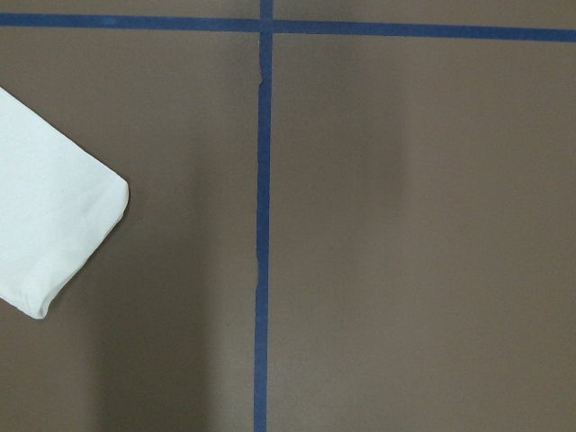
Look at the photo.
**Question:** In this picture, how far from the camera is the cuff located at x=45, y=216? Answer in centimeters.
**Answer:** 31.6

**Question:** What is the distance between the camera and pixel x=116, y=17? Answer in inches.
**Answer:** 12.5

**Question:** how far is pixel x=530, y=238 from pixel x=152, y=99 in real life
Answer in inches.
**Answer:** 12.5

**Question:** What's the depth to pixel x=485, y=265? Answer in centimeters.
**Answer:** 33.2

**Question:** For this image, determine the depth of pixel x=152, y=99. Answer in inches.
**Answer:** 12.6

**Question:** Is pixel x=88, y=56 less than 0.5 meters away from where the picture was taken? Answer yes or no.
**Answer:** yes

